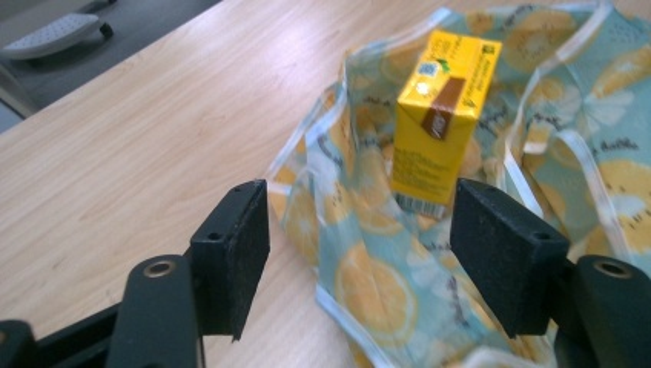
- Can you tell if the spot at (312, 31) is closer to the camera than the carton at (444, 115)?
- nope
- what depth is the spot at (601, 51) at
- around 21.5 centimeters
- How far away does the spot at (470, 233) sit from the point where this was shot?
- around 9.2 centimeters
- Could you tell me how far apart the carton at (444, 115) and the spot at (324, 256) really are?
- around 9.3 centimeters
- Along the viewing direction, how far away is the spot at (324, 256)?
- around 17.4 centimeters
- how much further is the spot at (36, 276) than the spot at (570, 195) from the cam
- around 5.3 centimeters
